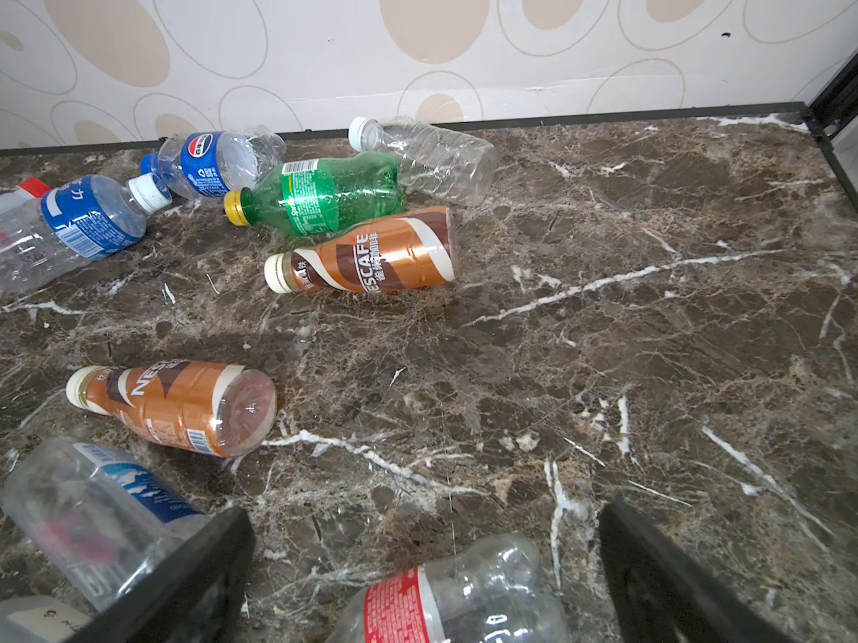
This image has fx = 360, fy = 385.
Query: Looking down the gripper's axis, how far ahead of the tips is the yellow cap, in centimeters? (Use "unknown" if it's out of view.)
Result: 27.2 cm
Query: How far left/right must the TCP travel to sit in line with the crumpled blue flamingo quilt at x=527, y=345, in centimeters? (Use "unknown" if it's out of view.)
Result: unknown
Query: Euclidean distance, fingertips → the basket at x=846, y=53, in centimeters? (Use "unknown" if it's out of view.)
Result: unknown
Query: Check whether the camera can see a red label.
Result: Yes
